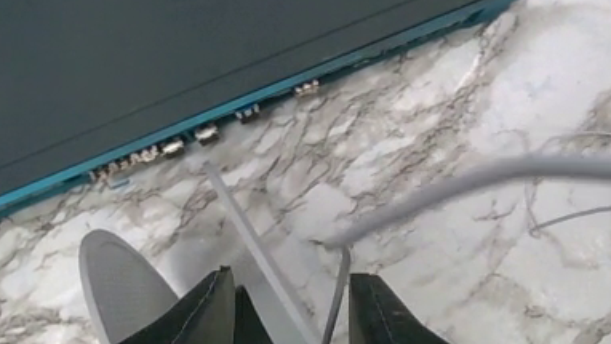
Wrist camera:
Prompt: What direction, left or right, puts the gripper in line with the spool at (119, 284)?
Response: It's left for the spool at (119, 284).

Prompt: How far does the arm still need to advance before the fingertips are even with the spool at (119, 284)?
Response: 7.0 cm or so.

